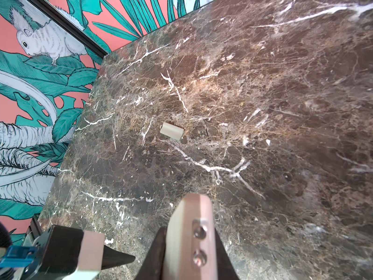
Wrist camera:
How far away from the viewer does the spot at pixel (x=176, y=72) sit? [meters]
0.389 m
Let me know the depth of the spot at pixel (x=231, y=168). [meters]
0.234 m
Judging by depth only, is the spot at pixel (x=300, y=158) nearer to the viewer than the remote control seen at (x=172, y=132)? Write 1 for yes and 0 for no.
1
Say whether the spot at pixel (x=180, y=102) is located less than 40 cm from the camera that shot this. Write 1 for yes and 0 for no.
1
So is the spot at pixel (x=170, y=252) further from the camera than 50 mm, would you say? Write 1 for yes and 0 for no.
1
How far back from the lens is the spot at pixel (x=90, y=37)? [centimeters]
70.6 cm
